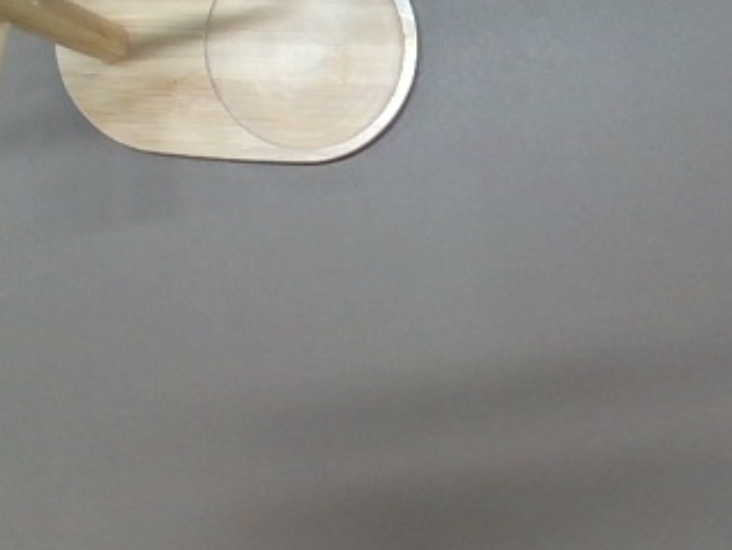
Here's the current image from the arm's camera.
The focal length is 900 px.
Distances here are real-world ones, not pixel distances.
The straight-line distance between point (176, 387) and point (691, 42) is 383 mm.
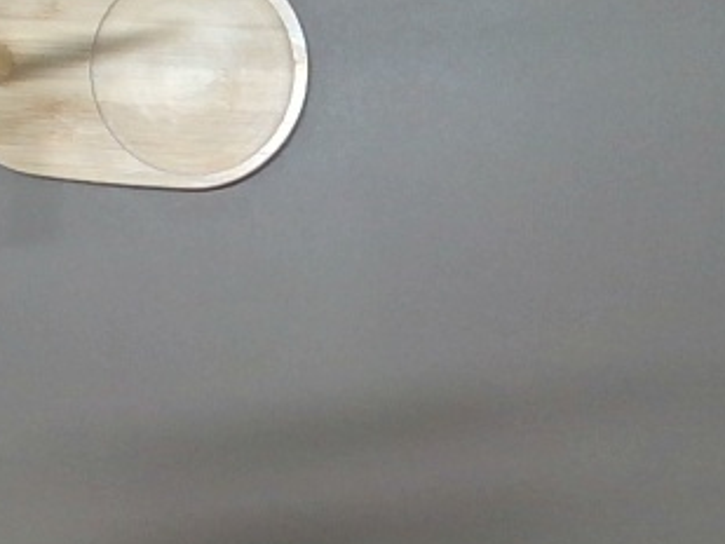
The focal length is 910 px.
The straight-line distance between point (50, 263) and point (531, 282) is 293 mm.
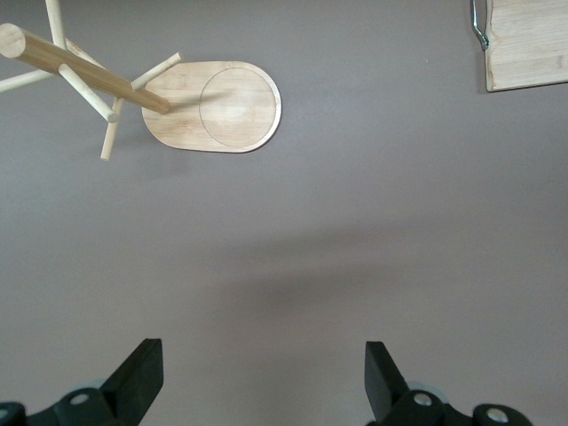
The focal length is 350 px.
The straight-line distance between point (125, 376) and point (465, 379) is 637 mm.
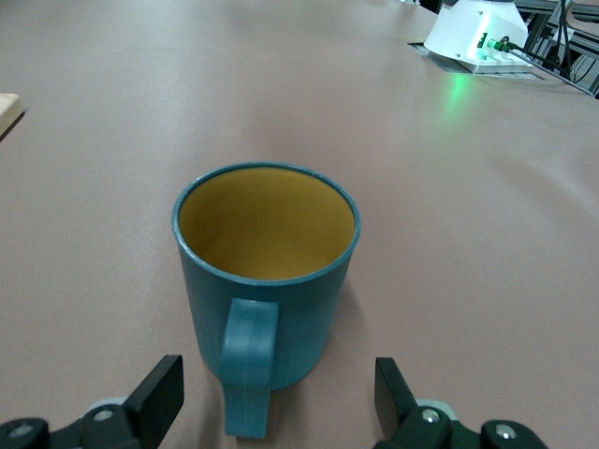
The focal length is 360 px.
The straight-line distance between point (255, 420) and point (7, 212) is 256 mm.
